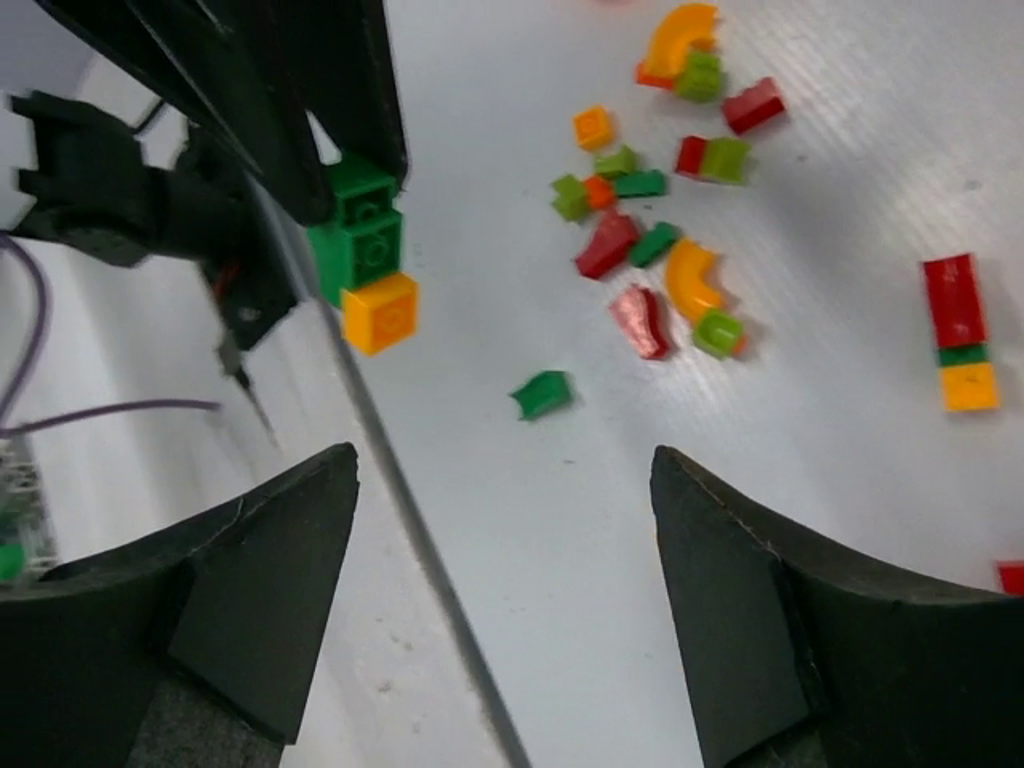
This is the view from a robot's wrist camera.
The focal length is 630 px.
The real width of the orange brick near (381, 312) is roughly 0.7 inches.
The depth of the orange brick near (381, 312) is 5.9 inches.
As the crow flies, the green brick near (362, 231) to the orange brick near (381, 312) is 0.8 inches.
